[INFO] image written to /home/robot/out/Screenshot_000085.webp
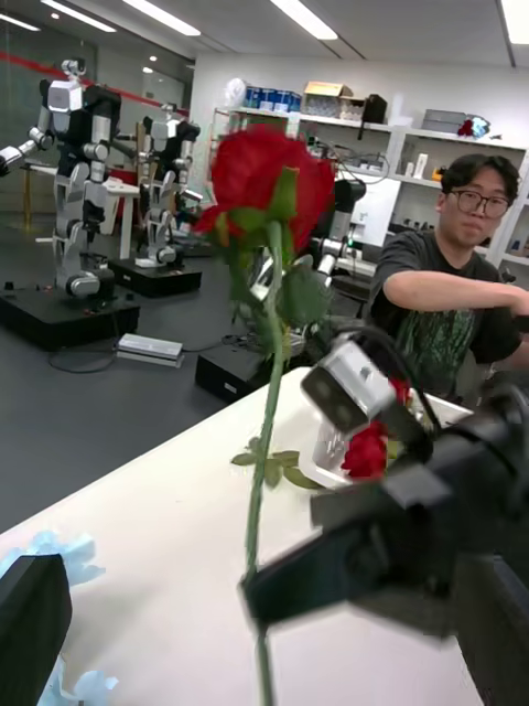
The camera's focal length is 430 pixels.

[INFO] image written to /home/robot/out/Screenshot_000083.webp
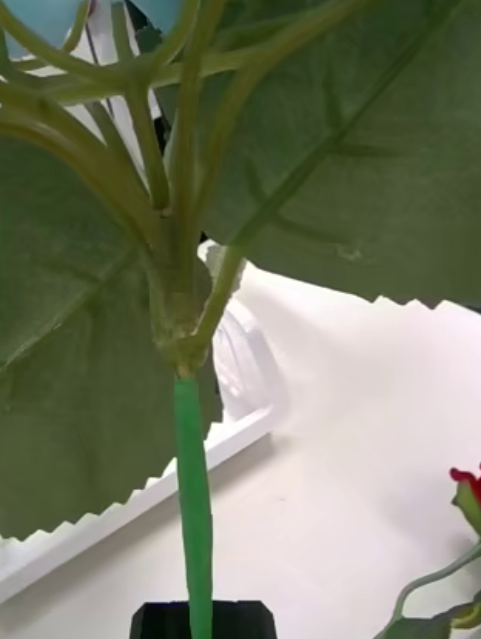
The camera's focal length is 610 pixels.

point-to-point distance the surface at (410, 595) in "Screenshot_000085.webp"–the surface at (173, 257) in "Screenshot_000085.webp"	4.192 m
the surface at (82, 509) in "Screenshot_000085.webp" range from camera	0.552 m
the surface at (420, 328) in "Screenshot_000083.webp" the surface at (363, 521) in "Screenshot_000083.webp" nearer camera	the surface at (363, 521) in "Screenshot_000083.webp"
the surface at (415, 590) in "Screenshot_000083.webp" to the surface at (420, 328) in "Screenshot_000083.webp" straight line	0.281 m
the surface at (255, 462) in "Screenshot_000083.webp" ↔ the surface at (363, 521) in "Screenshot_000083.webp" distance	0.117 m
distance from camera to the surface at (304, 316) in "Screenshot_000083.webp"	0.710 m
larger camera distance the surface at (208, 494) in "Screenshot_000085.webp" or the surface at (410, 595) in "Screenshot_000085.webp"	the surface at (208, 494) in "Screenshot_000085.webp"
